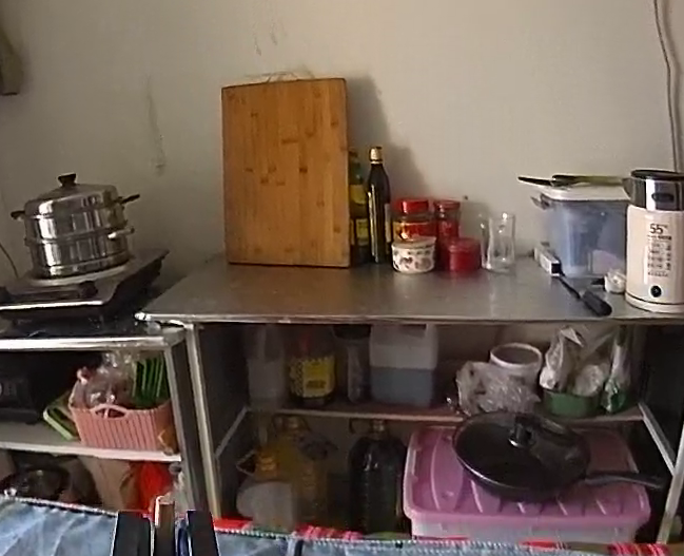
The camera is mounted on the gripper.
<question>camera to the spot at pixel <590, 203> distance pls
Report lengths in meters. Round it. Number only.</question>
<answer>1.3</answer>
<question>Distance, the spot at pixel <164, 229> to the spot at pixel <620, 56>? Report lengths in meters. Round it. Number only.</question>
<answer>1.3</answer>
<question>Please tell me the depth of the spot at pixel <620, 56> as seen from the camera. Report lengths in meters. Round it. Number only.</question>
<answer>1.4</answer>
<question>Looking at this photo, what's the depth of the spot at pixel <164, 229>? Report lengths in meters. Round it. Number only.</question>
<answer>1.7</answer>
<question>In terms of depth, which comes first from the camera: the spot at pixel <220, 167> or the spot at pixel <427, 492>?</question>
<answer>spot at pixel <427, 492></answer>
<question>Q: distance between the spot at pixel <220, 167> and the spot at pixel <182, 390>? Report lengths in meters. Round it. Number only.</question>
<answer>0.6</answer>
